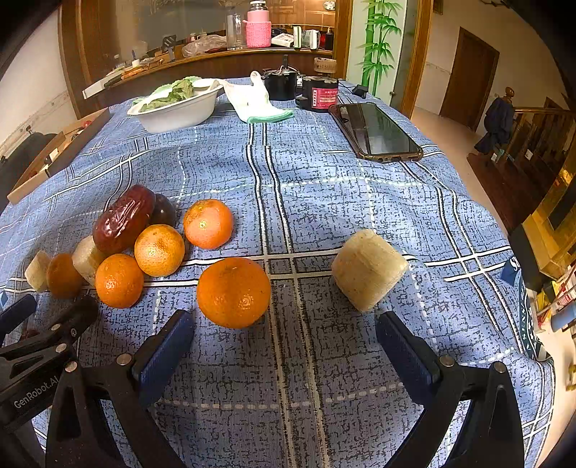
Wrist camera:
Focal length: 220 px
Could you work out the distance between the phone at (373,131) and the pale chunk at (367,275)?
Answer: 8.3 inches
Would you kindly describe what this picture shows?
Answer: A black gripper reaches over a table with a blue striped cloth, where small orange fruits, a pale chunk and a few household items are laid out in a home.
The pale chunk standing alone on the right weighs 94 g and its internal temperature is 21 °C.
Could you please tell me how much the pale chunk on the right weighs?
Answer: 94 g
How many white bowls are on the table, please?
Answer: One white bowl
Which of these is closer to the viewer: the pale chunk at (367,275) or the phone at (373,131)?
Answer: the pale chunk
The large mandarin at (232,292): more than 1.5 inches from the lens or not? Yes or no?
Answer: yes
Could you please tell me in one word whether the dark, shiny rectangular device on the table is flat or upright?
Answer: Flat
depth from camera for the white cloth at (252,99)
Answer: 10.2 inches
